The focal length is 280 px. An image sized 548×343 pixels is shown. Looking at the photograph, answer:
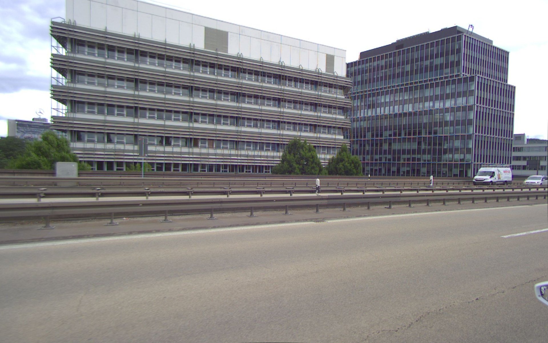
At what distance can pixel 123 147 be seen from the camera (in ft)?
143

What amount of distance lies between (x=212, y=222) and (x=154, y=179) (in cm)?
1489

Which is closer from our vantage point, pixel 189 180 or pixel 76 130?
pixel 189 180

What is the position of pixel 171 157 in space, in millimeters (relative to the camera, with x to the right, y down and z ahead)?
(-17229, -2593, 46443)

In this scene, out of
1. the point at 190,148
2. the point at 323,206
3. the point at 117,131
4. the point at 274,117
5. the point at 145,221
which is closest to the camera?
the point at 145,221

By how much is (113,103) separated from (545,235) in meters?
50.7

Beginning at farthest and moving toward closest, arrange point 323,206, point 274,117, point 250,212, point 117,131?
point 274,117 > point 117,131 > point 323,206 > point 250,212

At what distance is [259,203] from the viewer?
9.00 m

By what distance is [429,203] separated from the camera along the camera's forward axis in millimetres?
13355

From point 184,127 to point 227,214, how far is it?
41823 millimetres

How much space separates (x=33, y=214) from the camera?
632 centimetres

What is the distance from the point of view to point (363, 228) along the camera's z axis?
7708 mm

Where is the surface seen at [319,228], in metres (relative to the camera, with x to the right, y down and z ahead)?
(1.18, 1.44, 7.70)

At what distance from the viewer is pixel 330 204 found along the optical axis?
11710 mm

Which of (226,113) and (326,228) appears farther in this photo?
(226,113)

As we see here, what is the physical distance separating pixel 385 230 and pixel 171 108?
46.9 meters

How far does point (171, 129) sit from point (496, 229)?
46.1 metres

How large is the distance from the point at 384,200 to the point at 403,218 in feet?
12.1

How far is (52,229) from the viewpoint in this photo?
654 cm

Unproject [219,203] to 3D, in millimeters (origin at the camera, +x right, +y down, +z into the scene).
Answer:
(-1671, 857, 8364)

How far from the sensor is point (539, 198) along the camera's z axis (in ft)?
59.8

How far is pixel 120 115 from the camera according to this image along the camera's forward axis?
4455cm

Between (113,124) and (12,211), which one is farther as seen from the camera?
(113,124)
